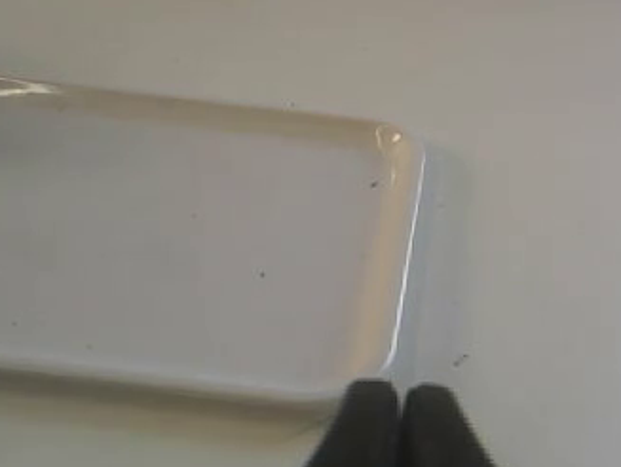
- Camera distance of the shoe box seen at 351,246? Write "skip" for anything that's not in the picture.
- skip
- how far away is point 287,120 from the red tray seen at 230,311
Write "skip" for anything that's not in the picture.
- skip
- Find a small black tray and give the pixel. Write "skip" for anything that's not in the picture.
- skip
